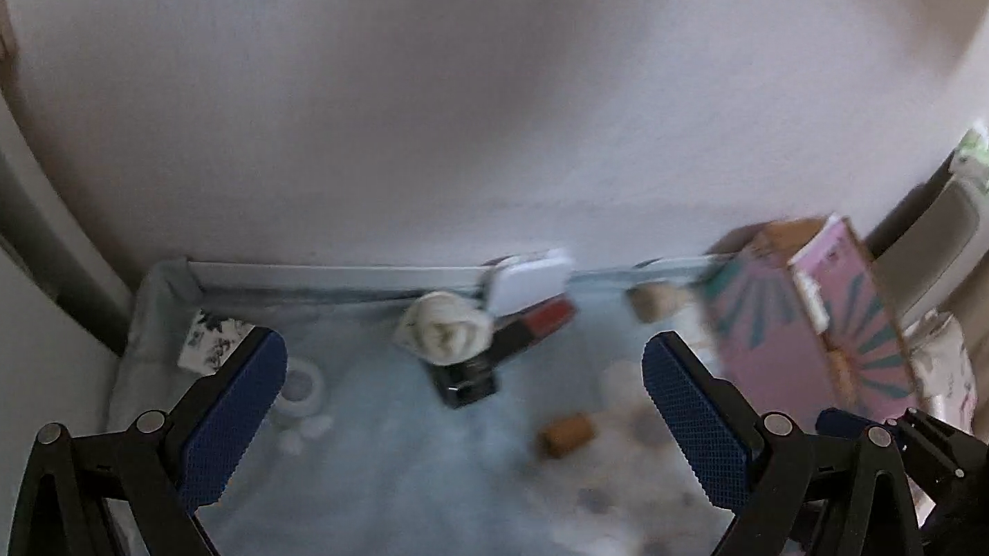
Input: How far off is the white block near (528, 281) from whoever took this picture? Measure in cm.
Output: It's about 31.0cm away.
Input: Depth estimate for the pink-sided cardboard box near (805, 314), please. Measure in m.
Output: Estimated at 0.262m.
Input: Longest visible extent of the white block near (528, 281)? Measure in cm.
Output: 7.3cm or so.
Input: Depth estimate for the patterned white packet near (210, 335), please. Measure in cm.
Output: It's roughly 26.7cm from the lens.
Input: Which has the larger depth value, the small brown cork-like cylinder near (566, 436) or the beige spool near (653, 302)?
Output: I think the beige spool.
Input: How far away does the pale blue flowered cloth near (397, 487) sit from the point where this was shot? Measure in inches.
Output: Roughly 11.2in from the viewpoint.
